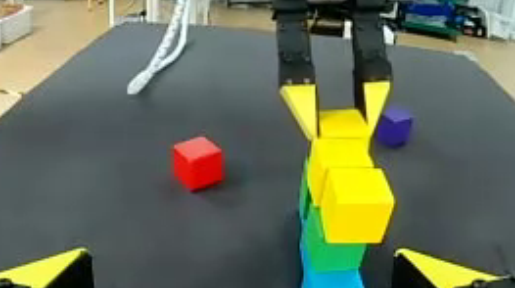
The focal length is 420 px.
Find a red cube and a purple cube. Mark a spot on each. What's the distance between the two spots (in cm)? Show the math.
Red cube: pixel (194, 159), depth ≈ 32.0 cm
Purple cube: pixel (394, 124), depth ≈ 40.3 cm
Difference in the image plane ≈ 18.9 cm
Depth difference = 40.3 − 32.0 = 8.3 cm
Straight-line distance = √(difference in the image plane² + depth difference²) = √(18.9² + 8.3²) = 20.6 cm
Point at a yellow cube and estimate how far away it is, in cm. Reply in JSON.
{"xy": [355, 208], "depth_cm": 19.5}
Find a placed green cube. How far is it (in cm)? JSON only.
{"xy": [329, 257], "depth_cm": 21.6}
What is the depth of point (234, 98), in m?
0.487
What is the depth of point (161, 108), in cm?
45.5
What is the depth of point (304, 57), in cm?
26.3
